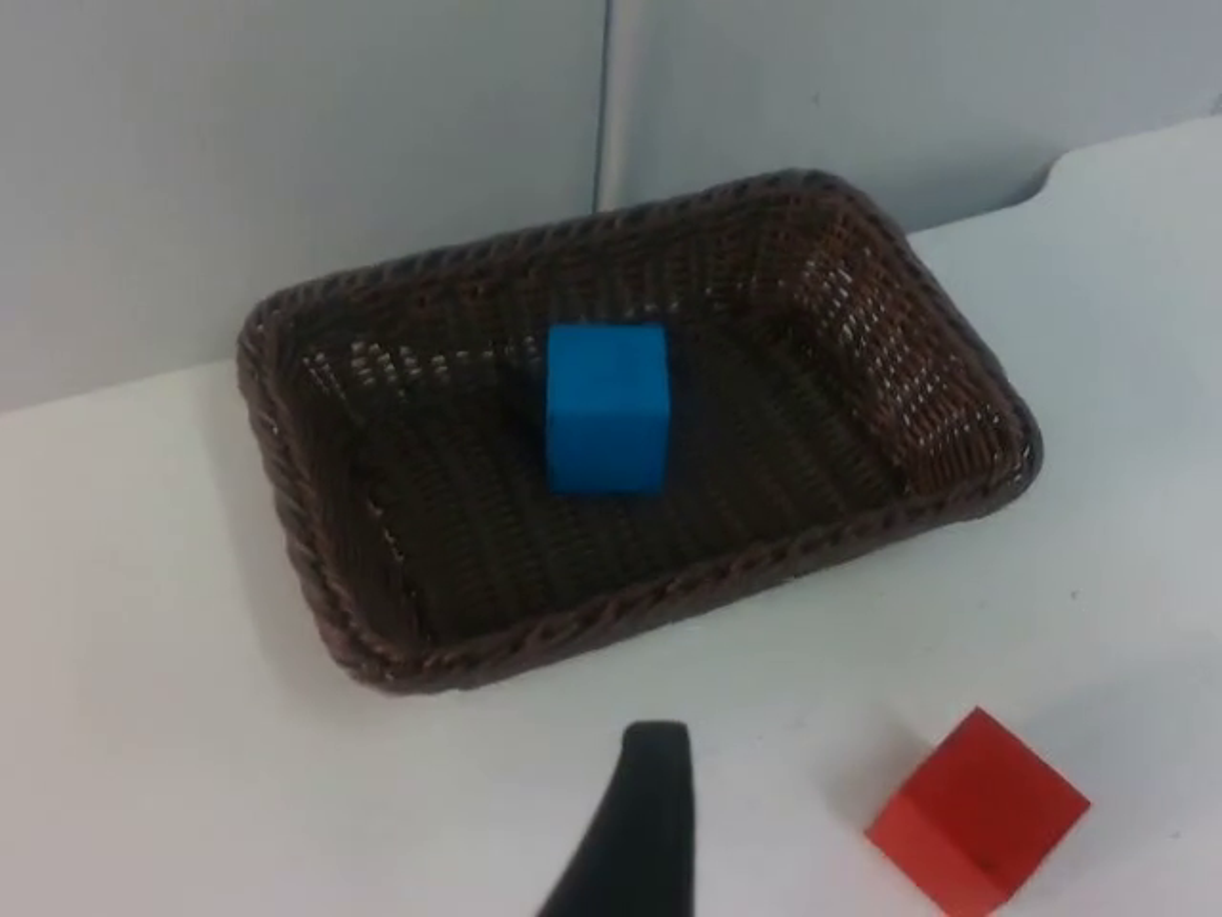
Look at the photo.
### I want to know how far the red cube at pixel (x=974, y=822) is from the blue cube at pixel (x=608, y=383). Use a full sentence.
The segment joining the red cube at pixel (x=974, y=822) and the blue cube at pixel (x=608, y=383) has a length of 21.0 cm.

### closer one? the red cube at pixel (x=974, y=822) / the blue cube at pixel (x=608, y=383)
Use a full sentence.
For the red cube at pixel (x=974, y=822) versus the blue cube at pixel (x=608, y=383), closer to the camera is the red cube.

### Quick check: width of the blue cube at pixel (x=608, y=383)? Use a full sentence.
To grasp the blue cube at pixel (x=608, y=383), the gripper must open about 4.8 cm.

### how long is the blue cube at pixel (x=608, y=383) actually, not in the image
Use a full sentence.
Along its longest axis, the blue cube at pixel (x=608, y=383) measures 7.0 cm.

